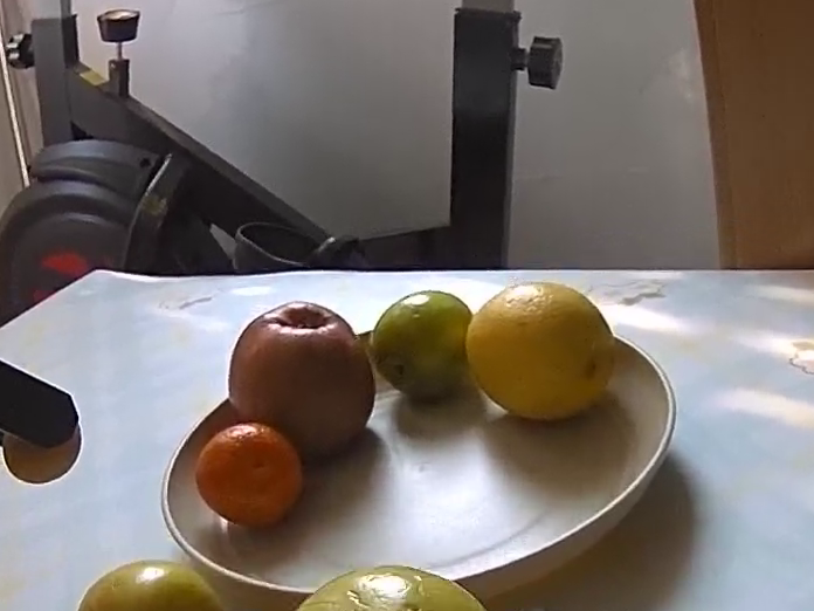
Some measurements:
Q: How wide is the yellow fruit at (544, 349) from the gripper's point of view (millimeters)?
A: 59 mm.
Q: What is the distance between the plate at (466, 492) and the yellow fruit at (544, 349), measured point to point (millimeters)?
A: 62 mm.
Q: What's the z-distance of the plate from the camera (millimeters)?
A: 322 mm.
